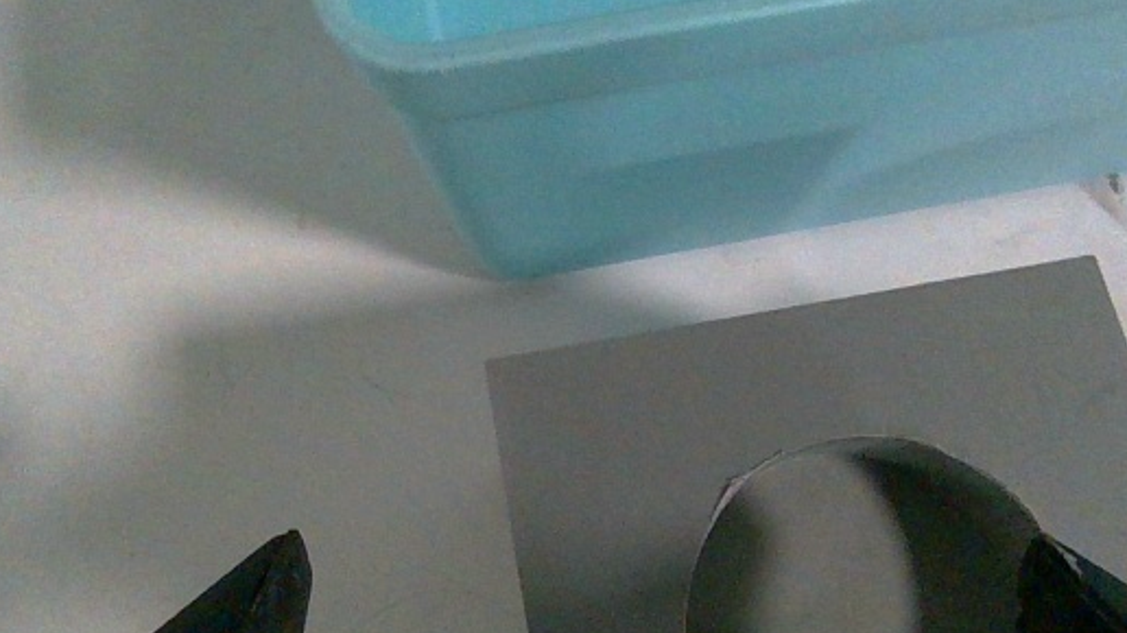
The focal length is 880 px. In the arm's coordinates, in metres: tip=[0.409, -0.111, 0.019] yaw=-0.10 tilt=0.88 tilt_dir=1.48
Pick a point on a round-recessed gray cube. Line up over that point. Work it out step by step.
Round-recessed gray cube: at (614, 479)
Spot straight below the gripper: (636, 553)
Offset right in the picture: about -0.003 m
Offset up in the picture: about 0.009 m
Picture right, in the arm's axes = (cos(yaw), sin(yaw)) = (cos(-0.10), sin(-0.10)) = (0.995, -0.100)
Picture up, in the arm's axes = (-sin(yaw), cos(yaw)) = (0.100, 0.995)
Move = offset right * picture right + offset up * picture up = -0.003 * (0.995, -0.100) + 0.009 * (0.100, 0.995) = (-0.002, 0.009) m
New position = tip + move = (0.409, -0.111) + (-0.002, 0.009) = (0.407, -0.102) m
Distance to move = sqrt((-0.002)^2 + 0.009^2) = 0.009 m
Lined up before the move (within 0.02 m)? 0.009 < 0.02, so yes
